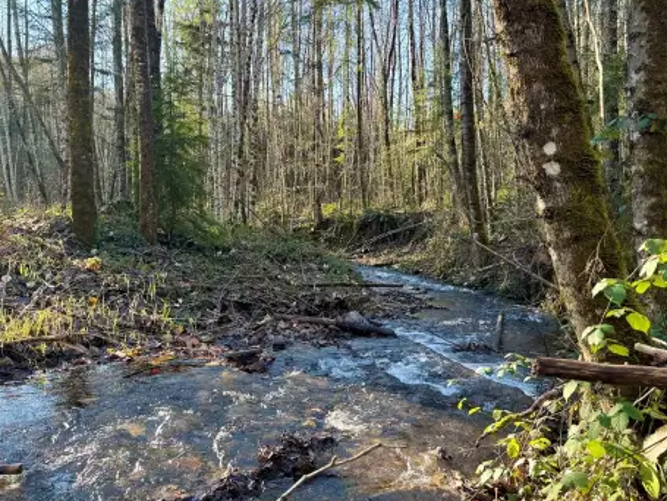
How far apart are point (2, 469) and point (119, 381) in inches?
69.2

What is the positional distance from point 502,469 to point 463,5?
1035 cm

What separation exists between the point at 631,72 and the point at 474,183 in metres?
7.78

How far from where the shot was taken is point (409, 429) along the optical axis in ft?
14.4

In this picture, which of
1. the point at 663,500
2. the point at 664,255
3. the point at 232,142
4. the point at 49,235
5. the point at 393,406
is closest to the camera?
the point at 664,255

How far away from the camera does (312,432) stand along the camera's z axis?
4.28 m

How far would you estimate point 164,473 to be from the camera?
11.8ft

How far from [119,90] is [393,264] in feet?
28.2

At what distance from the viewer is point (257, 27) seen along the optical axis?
58.7ft

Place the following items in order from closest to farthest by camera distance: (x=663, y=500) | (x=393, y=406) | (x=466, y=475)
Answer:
1. (x=663, y=500)
2. (x=466, y=475)
3. (x=393, y=406)

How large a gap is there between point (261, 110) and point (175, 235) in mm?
14385

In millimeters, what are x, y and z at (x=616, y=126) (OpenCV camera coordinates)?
(1648, -728, 3447)

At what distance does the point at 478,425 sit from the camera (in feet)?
14.9

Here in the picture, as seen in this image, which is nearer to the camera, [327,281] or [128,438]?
[128,438]

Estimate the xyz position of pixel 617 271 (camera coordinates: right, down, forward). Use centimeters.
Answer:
(124, 9, 261)

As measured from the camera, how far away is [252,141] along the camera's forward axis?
59.6ft

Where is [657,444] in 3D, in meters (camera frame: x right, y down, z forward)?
(1.21, 0.73, 2.27)

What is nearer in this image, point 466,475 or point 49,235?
point 466,475

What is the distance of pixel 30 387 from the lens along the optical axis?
503cm

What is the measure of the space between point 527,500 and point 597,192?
1466 millimetres

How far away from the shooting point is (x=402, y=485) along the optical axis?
3.56 meters

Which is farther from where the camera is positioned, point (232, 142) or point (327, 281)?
point (232, 142)

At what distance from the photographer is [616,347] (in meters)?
1.97
